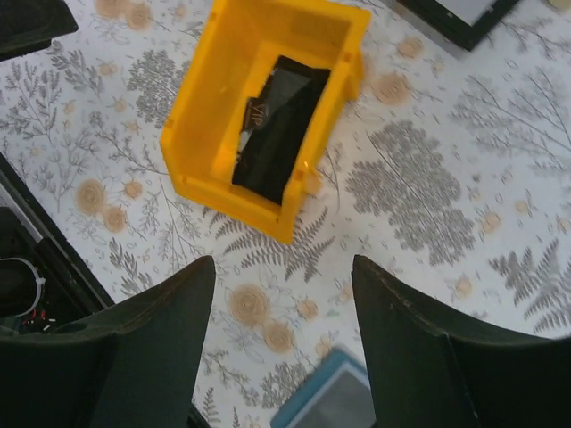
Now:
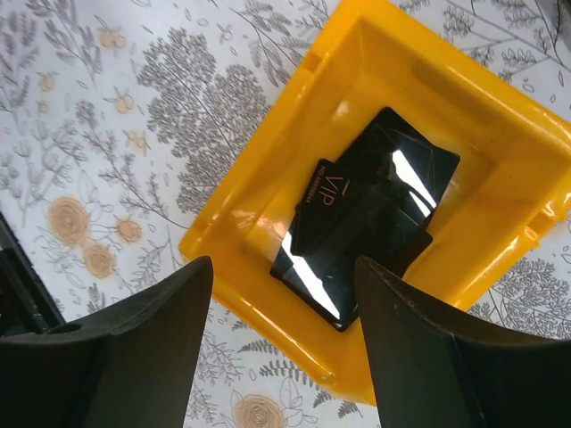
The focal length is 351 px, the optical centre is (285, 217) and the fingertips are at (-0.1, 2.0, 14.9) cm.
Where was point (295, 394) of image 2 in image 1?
[270, 274]
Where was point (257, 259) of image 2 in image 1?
[222, 178]
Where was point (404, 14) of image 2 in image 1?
out of view
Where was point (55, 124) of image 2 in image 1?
[76, 132]
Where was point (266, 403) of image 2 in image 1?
[251, 290]
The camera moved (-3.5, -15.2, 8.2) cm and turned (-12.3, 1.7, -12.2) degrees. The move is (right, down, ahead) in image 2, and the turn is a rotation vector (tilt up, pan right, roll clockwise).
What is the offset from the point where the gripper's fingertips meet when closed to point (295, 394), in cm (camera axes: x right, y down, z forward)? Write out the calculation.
Same point in image 1: (270, 274)
Lens distortion: small
Corrected for the turn = (270, 274) rotated by (12.3, -1.7, 12.2) degrees = (256, 193)
Disparity in y = 193 - 394 = -201 px
Pixels from centre = 193 - 217 = -24 px
Depth = (focal length * move down - pixels from centre * move ahead) / disparity = (351 * (-15.2) - (-24) * 8.2) / (-201) = (-5335.2 - (-196.8)) / (-201) = -5138.4 / (-201) = 25.6 cm
Right of the camera = (x - centre x) * depth / focal length = (295 - 285) * 25.6 / 351 = 0.7 cm
Down from the camera = (y - centre y) * depth / focal length = (394 - 217) * 25.6 / 351 = 12.9 cm
From the fingertips = (right, down, depth) - fingertips = (0.7, 12.9, 25.6) - (-0.1, 2.0, 14.9) = (0.8, 10.9, 10.7) cm
Would closing now pinch that exact spot? no
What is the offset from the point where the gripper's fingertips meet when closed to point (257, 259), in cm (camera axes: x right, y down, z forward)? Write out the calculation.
Same point in image 1: (222, 178)
Lens distortion: small
Corrected for the turn = (222, 178) rotated by (12.3, -1.7, 12.2) degrees = (226, 84)
Disparity in y = 84 - 259 = -175 px
Pixels from centre = 84 - 217 = -133 px
Depth = (focal length * move down - pixels from centre * move ahead) / disparity = (351 * (-15.2) - (-133) * 8.2) / (-175) = (-5335.2 - (-1090.6)) / (-175) = -4244.6 / (-175) = 24.3 cm
Right of the camera = (x - centre x) * depth / focal length = (257 - 285) * 24.3 / 351 = -1.9 cm
Down from the camera = (y - centre y) * depth / focal length = (259 - 217) * 24.3 / 351 = 2.9 cm
From the fingertips = (right, down, depth) - fingertips = (-1.9, 2.9, 24.3) - (-0.1, 2.0, 14.9) = (-1.8, 0.9, 9.4) cm
Would closing now pinch that exact spot? no
